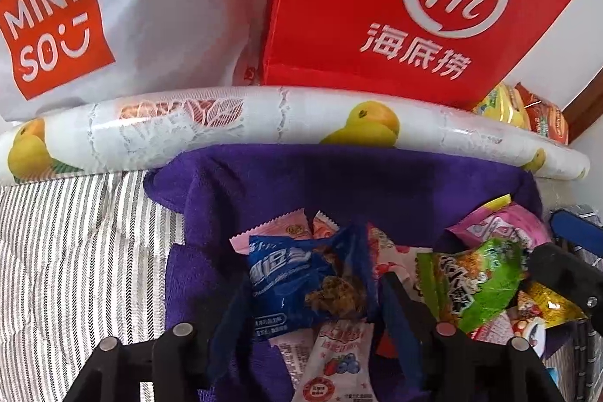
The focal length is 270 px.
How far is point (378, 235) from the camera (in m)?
0.17
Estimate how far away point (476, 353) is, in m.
0.06
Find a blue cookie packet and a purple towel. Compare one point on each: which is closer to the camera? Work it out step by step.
Blue cookie packet: at (305, 284), depth: about 10.8 cm
Purple towel: at (227, 189), depth: about 15.5 cm
Depths: 10.8 < 15.5
Answer: blue cookie packet
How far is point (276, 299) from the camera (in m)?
0.11
